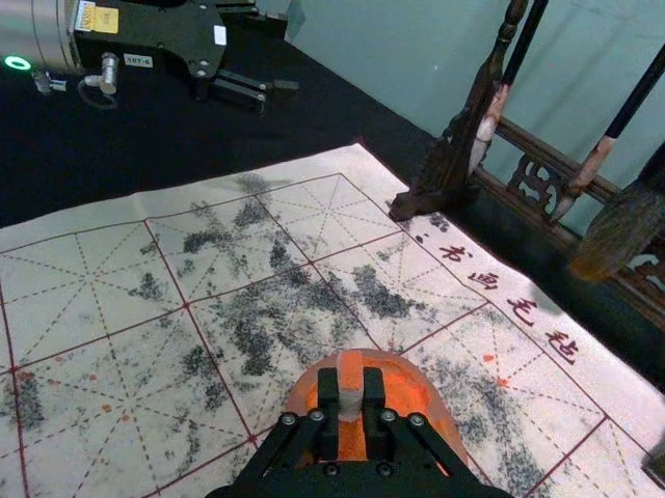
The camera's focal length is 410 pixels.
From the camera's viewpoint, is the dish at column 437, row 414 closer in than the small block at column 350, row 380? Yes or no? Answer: No.
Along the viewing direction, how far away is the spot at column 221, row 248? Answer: 12.6 inches.
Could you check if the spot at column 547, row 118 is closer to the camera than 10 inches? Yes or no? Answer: No.
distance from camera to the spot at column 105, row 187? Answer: 13.9 inches.
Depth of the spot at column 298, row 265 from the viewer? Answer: 12.5 inches.
